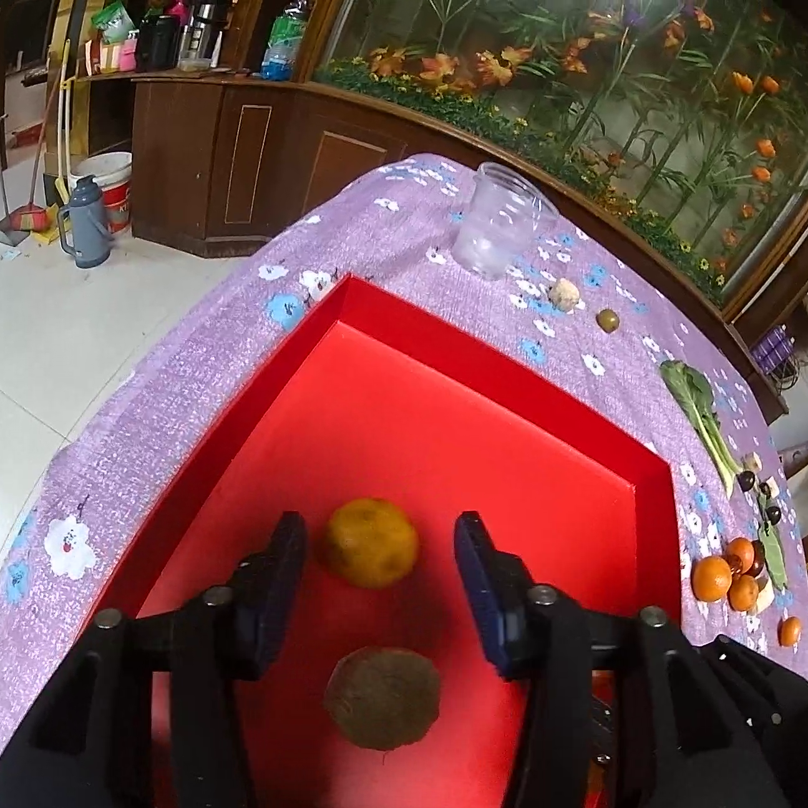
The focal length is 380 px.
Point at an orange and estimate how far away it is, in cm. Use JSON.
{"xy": [372, 541], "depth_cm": 12.0}
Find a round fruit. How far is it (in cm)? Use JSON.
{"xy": [383, 697], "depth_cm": 8.8}
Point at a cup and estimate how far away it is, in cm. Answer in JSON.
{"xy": [498, 228], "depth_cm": 27.1}
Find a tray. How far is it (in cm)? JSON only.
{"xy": [483, 369], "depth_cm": 20.3}
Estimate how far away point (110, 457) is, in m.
0.124
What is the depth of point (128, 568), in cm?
8.9
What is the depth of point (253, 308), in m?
0.191
